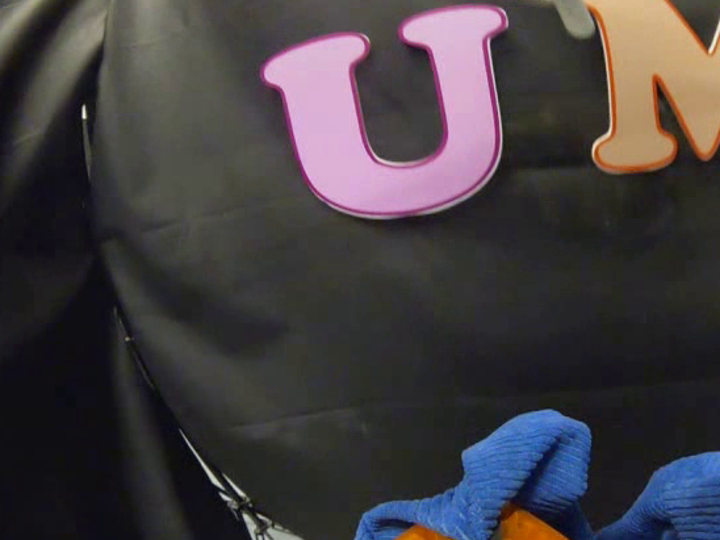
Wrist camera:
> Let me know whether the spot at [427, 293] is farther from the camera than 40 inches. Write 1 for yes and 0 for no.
0
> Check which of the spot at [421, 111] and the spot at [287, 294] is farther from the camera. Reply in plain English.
The spot at [287, 294] is more distant.
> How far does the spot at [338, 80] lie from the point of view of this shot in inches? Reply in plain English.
Maybe 18.6 inches.
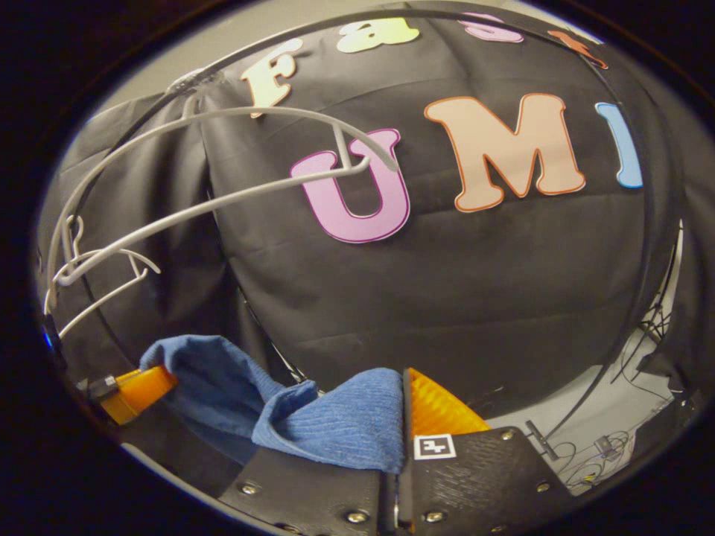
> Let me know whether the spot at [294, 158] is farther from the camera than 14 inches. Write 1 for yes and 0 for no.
1
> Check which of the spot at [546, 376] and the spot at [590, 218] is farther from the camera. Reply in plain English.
The spot at [546, 376] is more distant.
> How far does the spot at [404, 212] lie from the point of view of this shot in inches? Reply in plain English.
Maybe 21.7 inches.
